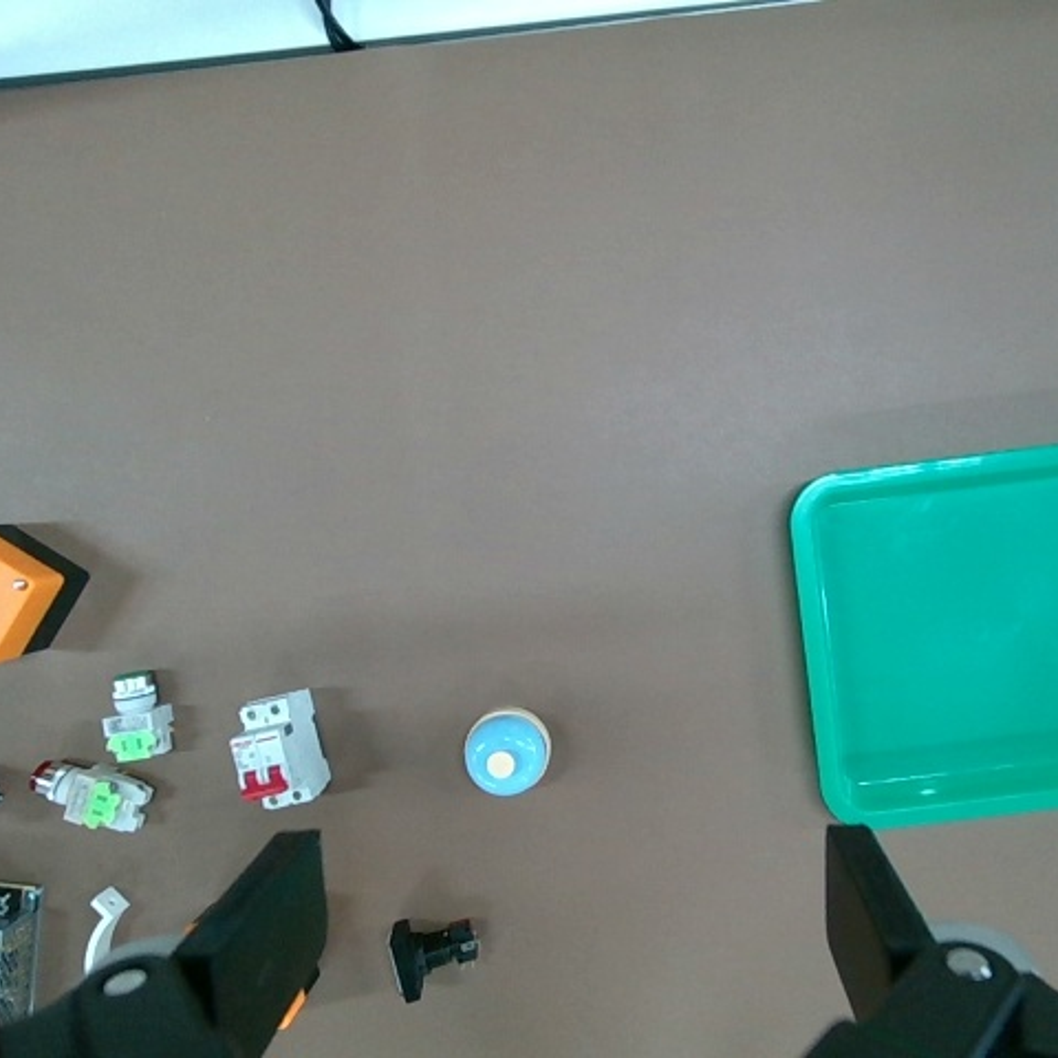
The estimated width of the white-grey block circuit breaker near (281, 765) is 5.9 cm.
